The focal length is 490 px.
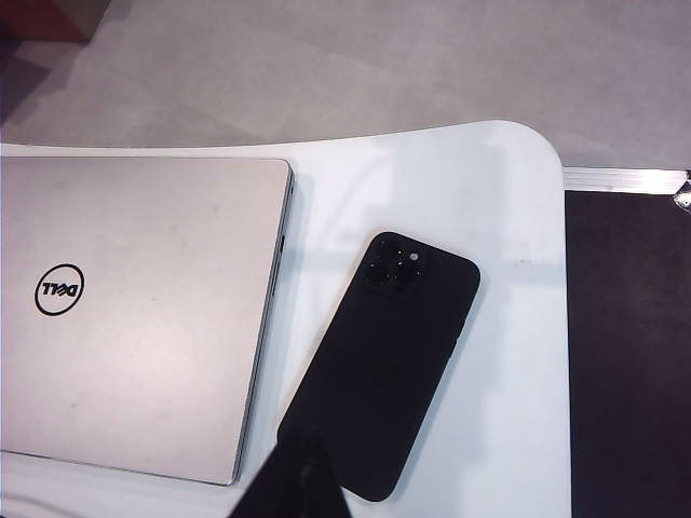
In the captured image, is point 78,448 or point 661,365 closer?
point 78,448

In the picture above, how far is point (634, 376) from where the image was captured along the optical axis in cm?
46.0

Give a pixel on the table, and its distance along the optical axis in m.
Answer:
(507, 325), 0.319 m

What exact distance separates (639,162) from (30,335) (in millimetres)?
1132

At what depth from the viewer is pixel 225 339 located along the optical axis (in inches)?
12.98

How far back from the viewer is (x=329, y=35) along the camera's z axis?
1349 mm

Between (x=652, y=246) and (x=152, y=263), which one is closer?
(x=152, y=263)

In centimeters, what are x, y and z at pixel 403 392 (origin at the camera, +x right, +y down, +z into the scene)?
(3.2, 8.5, 30.8)

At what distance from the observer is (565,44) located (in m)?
1.201

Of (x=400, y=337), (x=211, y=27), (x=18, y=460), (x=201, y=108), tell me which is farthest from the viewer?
(x=211, y=27)

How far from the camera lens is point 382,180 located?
14.75 inches

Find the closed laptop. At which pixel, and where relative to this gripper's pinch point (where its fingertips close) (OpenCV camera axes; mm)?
[131, 325], offset (-146, 11, 250)

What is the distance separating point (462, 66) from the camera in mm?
1232

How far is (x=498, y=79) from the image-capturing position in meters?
1.199

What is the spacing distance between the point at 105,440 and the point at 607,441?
0.412 m

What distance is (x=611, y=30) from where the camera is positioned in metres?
1.190

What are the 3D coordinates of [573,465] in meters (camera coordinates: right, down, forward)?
(0.198, 0.185, 0.439)

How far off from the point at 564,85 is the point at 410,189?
979 mm

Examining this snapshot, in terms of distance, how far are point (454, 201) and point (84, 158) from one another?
30.3cm
